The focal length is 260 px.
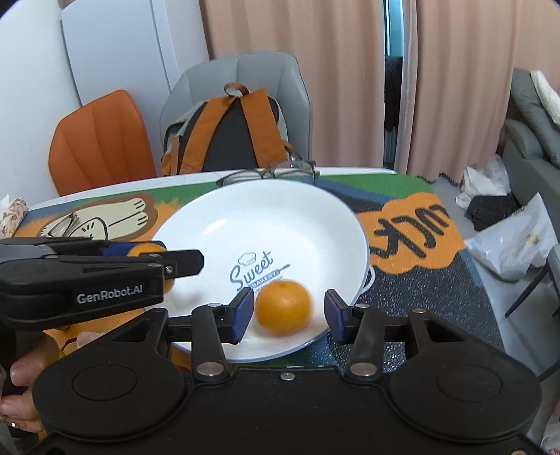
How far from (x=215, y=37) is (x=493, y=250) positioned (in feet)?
5.746

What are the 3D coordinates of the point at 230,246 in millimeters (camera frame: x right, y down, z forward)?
(-59, 16, 267)

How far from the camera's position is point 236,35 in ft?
3.416

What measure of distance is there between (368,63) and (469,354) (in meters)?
1.424

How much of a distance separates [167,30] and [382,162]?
1373 millimetres

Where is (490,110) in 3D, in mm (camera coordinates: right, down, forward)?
(1286, -758, 1147)

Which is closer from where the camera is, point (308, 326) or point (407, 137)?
point (308, 326)

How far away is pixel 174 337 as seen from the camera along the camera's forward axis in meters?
0.085

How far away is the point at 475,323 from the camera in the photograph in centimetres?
17.7

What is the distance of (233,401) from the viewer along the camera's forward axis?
46mm

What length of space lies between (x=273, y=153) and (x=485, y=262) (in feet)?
3.726

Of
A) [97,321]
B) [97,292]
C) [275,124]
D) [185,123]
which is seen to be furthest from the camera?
[185,123]

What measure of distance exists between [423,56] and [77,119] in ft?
5.465

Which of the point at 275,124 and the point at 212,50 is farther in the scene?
the point at 212,50

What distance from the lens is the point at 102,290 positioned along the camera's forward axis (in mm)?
87

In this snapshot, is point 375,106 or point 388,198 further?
point 375,106

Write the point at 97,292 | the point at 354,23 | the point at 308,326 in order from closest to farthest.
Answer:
1. the point at 97,292
2. the point at 308,326
3. the point at 354,23

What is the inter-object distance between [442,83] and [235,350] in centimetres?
157.3

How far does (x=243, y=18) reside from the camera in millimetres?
978

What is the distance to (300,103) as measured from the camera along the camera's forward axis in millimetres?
602

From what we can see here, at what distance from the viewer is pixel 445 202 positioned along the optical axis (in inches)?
55.53

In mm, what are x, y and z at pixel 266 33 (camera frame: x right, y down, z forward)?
(-104, -990, 1039)

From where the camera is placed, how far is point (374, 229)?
10.91 inches
